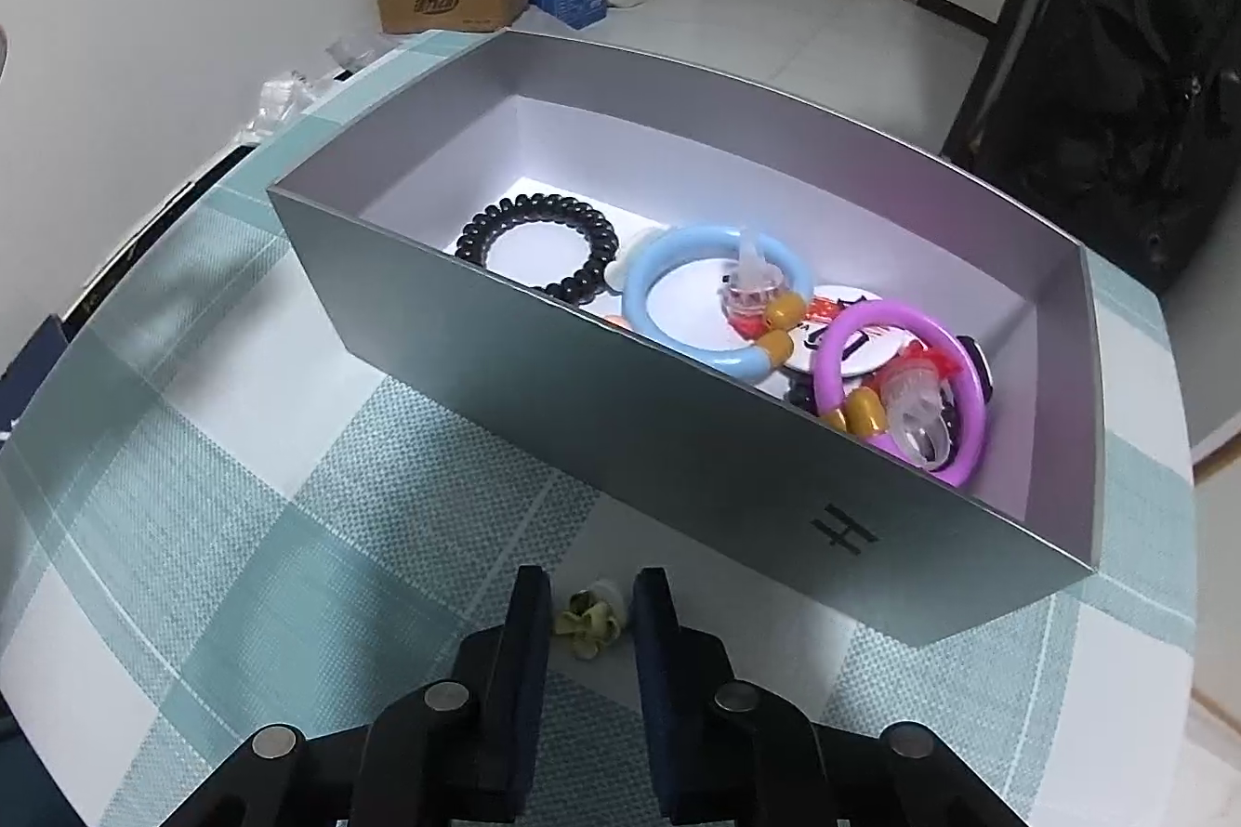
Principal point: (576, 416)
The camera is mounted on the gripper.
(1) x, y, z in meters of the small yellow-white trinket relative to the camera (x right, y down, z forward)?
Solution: [0.000, 0.038, 0.118]
